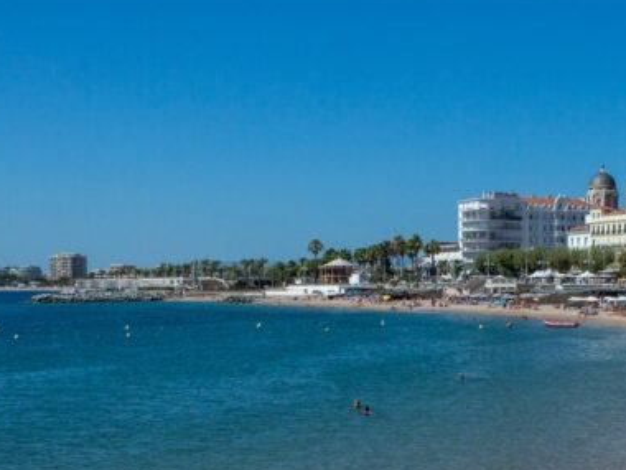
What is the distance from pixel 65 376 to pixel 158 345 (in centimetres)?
2423

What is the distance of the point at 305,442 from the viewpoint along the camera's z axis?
27610mm

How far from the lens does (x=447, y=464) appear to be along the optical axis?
23.4 metres

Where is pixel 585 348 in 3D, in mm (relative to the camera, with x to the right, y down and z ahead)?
(16832, 7039, 60374)

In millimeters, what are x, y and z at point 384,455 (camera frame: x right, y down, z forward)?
(1806, 5525, 24847)

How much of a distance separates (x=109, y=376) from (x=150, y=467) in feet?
92.1

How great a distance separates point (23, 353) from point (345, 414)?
4415cm

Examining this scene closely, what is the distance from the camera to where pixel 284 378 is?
156 ft

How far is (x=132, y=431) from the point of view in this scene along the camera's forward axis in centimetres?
3183

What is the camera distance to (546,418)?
30.7 m

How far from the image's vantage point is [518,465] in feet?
74.6

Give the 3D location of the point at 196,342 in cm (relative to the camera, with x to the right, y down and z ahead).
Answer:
(-879, 848, 8012)

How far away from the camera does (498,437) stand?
27126mm

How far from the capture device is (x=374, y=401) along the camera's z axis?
3708 centimetres

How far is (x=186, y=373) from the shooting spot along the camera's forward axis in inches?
2058
